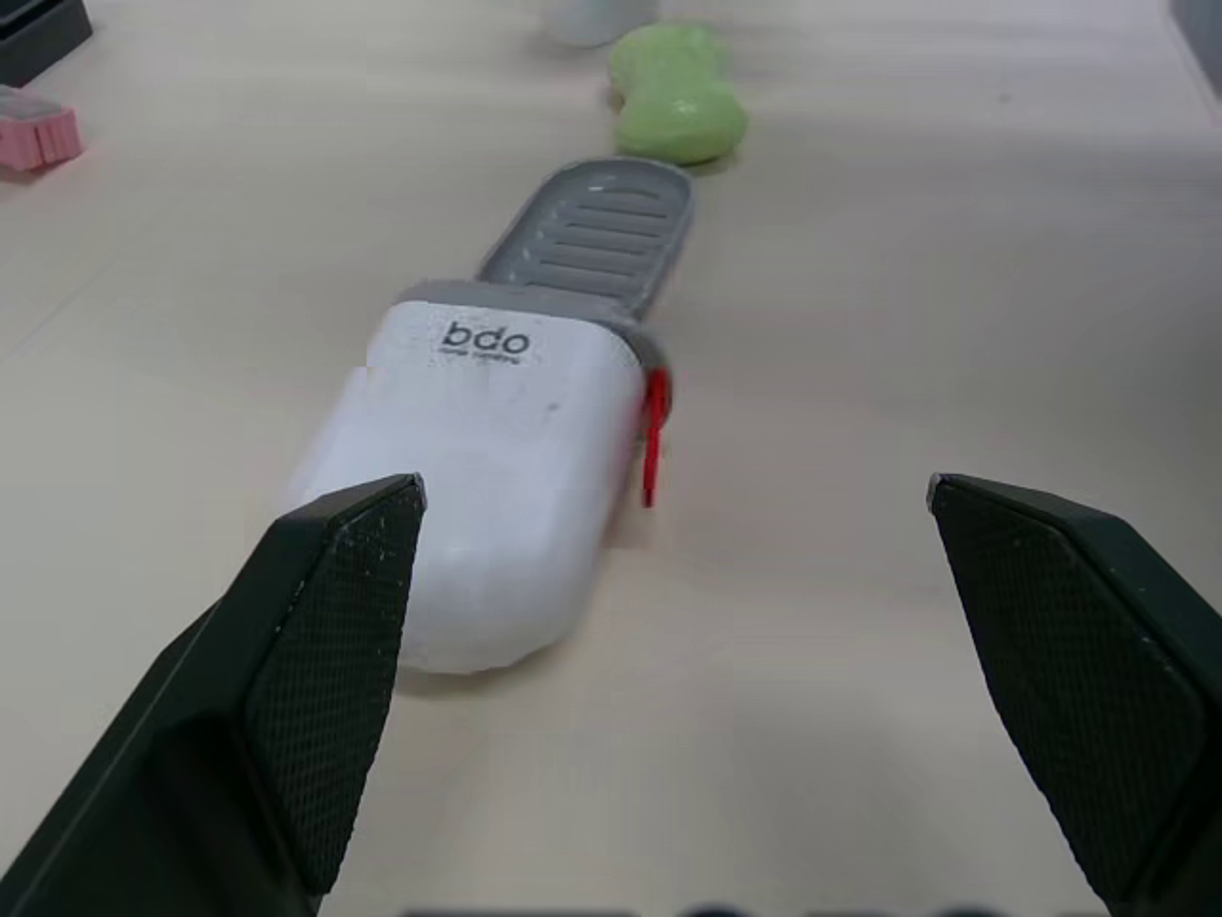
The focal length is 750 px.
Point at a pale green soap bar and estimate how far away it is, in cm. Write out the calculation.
Pixel: (684, 119)
Endpoints: (624, 99), (730, 88)
Apparent size = √((730 − 624)² + (99 − 88)²) = 107 px
Actual size ≈ 3.9 cm
Depth = focal length × actual size / apparent size = 750 × 3.9 / 107 = 27.3 cm
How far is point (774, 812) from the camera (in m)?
0.118
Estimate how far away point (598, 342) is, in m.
0.160
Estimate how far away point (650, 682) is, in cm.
14.1
